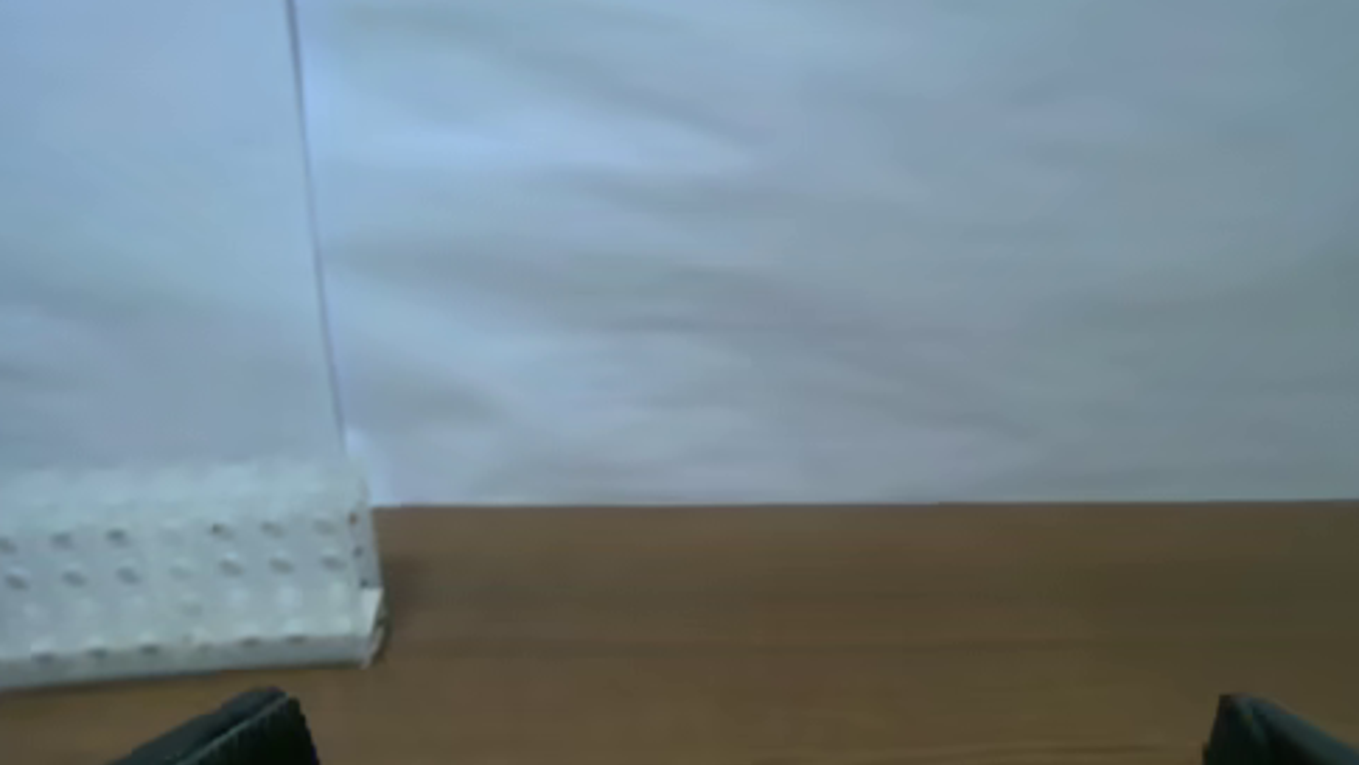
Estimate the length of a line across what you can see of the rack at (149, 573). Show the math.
Real size ≈ 9.7 cm
Opposite edges: (136, 471), (153, 672)
Apparent size = √((153 − 136)² + (672 − 471)²) = 202 px
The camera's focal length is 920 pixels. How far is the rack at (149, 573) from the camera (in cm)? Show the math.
Depth = focal length × real size ÷ apparent size = 920 × 9.7 ÷ 202 = 44.2 cm
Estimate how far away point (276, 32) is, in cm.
51.1
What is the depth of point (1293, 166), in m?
0.588
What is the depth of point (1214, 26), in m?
0.552
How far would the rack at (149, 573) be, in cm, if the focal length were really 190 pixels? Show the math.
Depth = focal length × real size ÷ apparent size = 190 × 9.7 ÷ 202 = 9.1 cm
